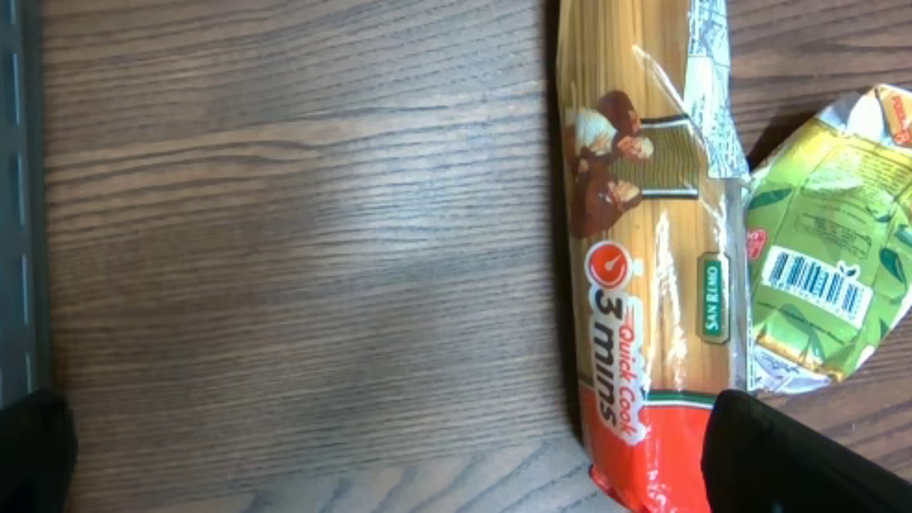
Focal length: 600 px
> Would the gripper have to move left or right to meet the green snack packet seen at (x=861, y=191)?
That's right.
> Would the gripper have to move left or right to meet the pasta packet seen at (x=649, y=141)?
That's right.
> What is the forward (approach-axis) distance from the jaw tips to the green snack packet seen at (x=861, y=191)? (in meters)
Roughly 0.146m ahead of the tips.
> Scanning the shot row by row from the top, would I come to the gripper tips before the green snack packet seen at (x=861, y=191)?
No.
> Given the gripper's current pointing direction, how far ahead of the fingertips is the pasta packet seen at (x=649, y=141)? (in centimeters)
14.2cm in the pointing direction.
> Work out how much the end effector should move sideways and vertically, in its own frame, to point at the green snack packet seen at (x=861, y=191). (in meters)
It's 0.193m to the right and 0.025m down in the gripper's frame.
